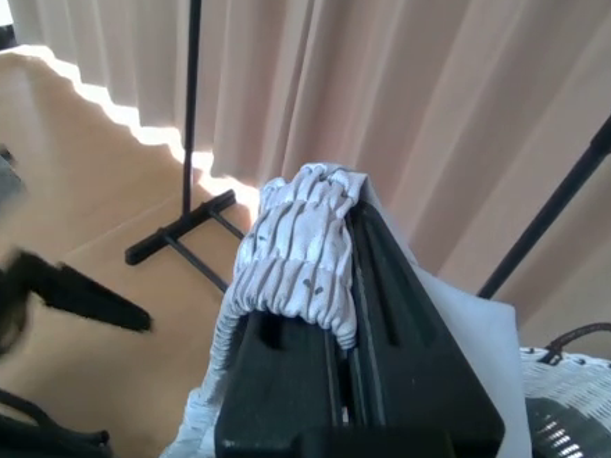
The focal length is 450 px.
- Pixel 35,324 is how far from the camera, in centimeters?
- About 103.7 cm.
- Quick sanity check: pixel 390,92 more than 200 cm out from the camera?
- No.
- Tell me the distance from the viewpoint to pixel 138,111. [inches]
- About 58.4 in.
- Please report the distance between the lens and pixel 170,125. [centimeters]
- About 141.2 cm.
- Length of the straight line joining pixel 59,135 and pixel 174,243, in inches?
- About 25.6 in.
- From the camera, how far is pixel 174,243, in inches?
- About 49.5 in.
